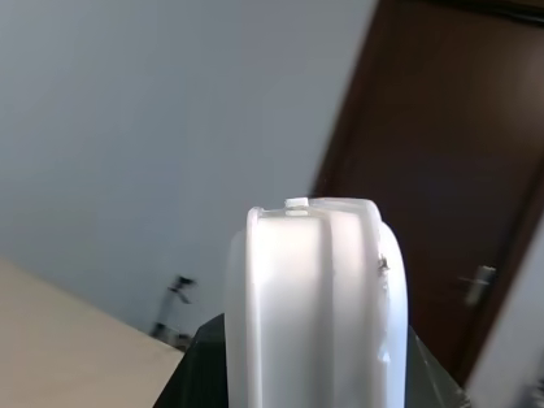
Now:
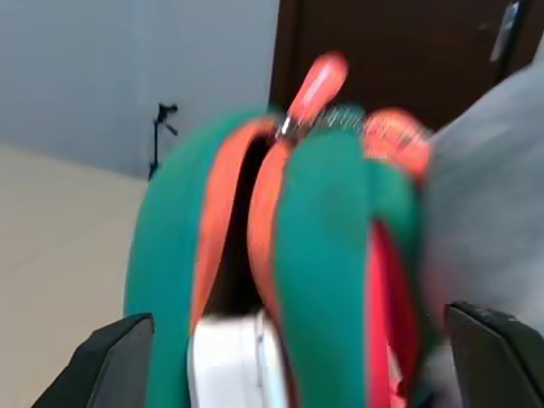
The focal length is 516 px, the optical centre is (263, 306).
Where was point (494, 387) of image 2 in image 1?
on the gripper
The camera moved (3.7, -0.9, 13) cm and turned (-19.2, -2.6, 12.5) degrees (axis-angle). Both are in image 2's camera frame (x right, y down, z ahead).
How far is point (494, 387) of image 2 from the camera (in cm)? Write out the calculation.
Same point in image 1: it moves with the camera, so can't triangulate
Depth by eye ≈ 9.7 cm
